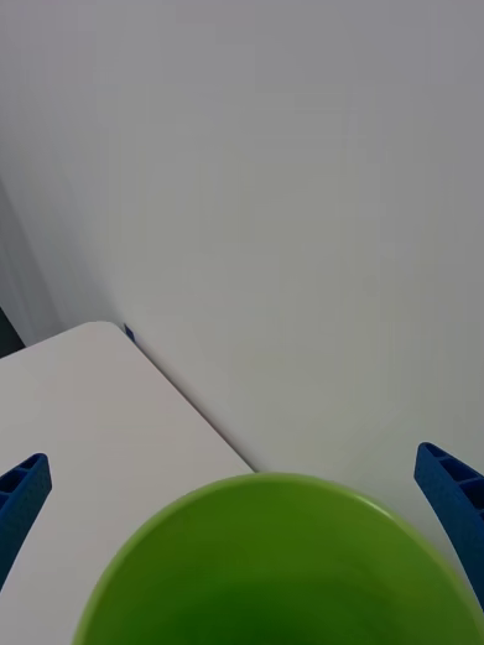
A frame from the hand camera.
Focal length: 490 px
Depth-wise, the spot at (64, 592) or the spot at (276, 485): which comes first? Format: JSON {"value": "spot at (276, 485)"}
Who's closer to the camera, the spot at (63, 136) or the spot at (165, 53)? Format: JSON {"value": "spot at (165, 53)"}
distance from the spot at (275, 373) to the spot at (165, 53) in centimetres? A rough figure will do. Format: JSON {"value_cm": 26}
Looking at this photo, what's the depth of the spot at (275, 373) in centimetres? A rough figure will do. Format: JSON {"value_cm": 41}
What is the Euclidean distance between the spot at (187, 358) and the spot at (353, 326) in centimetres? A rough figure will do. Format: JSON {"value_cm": 28}
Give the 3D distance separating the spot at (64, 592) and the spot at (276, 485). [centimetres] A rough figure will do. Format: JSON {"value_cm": 28}
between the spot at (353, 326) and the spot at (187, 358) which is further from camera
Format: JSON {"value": "spot at (187, 358)"}
